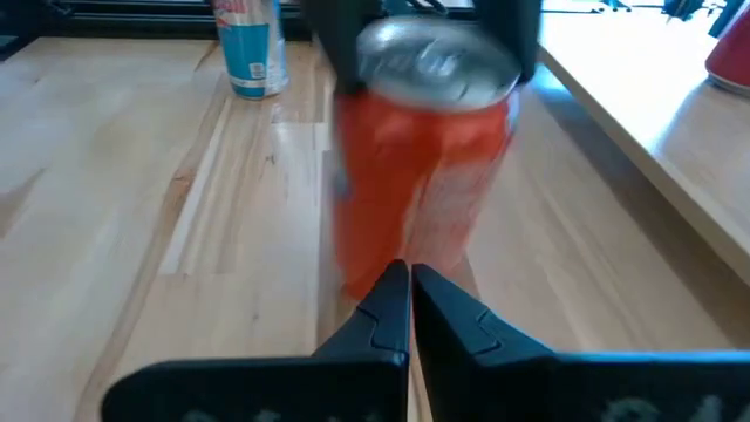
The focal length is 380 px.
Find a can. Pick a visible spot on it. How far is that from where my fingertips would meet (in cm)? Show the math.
Where the fingertips would meet: pixel (419, 277), depth: about 10.9 cm
Can: pixel (425, 124), depth: about 10.8 cm
Forward = object depth - fingertip depth = 10.8 - 10.9 = -0.1 cm
Right of the fingertips: about 0.2 cm
Down from the fingertips: about -4.3 cm
Straight-line distance = sqrt(forward^2 + right^2 + down^2) = sqrt((-0.1)^2 + 0.2^2 + (-4.3)^2) = 4.3 cm
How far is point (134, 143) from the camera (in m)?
0.291
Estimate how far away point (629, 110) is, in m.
0.276
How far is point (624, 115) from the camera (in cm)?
27.0
